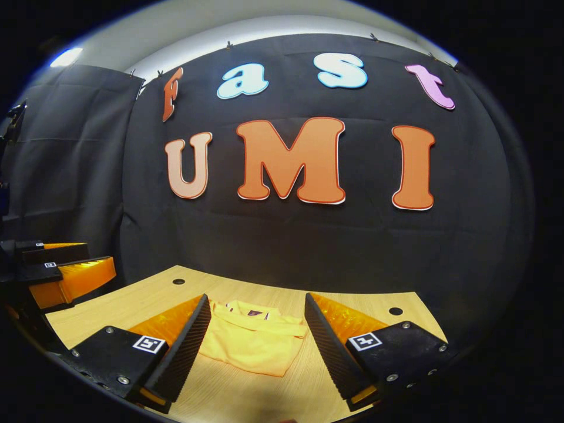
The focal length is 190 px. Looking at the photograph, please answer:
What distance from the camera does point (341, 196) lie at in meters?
0.566

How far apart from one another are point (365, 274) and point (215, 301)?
523 mm

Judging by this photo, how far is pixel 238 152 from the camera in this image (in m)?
0.638

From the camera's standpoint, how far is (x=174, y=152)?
2.311 ft

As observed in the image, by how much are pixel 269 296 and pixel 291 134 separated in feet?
2.082

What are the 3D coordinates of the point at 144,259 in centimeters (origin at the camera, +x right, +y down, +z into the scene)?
(-66.5, 26.9, 71.4)

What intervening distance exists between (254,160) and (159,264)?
0.719 metres

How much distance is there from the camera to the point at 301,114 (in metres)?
0.555

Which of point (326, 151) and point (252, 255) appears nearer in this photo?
point (326, 151)

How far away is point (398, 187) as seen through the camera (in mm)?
508

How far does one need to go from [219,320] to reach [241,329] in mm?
71

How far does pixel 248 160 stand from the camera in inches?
24.69

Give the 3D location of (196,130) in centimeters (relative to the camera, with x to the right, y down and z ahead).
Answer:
(-34.7, -39.9, 66.7)

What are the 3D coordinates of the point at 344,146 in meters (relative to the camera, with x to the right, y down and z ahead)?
(0.202, -0.228, 0.535)

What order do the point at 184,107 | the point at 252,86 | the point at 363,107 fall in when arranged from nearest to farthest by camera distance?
the point at 363,107
the point at 252,86
the point at 184,107

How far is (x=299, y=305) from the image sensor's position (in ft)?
1.800

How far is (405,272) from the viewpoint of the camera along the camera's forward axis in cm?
54.1

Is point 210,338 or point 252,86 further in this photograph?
point 252,86

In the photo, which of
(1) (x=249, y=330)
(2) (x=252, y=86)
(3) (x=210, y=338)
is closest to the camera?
(3) (x=210, y=338)

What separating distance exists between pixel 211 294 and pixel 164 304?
174mm

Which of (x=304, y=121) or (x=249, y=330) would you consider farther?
(x=304, y=121)

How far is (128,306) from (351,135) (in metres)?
0.931

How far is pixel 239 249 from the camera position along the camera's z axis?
0.702 meters
